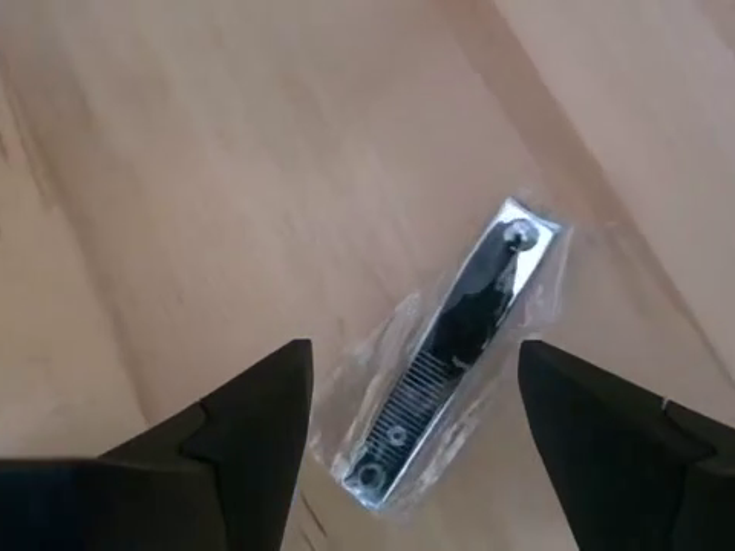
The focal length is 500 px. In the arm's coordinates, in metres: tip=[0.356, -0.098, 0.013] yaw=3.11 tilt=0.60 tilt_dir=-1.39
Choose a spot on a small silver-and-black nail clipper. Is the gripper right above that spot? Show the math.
Small silver-and-black nail clipper: at (455, 360)
Where the gripper would land: (423, 369)
Gap right in the image ≈ 0.007 m
Gap up in the image ≈ 0.002 m
Image right, in the arm's axes = (cos(yaw), sin(yaw)) = (cos(3.11), sin(3.11)) = (-1.000, 0.032)
Image up, in the arm's axes = (-sin(yaw), cos(yaw)) = (-0.032, -1.000)
Move = gap right · image right + gap up · image up = 0.007 · (-1.000, 0.032) + 0.002 · (-0.032, -1.000) = (-0.007, -0.002) m
Goal = tip + move = (0.356, -0.098) + (-0.007, -0.002) = (0.349, -0.100) m
Length of the move = √((-0.007)² + (-0.002)²) = 0.007 m
Lined up (within 0.02 m)? 0.007 < 0.02, so yes
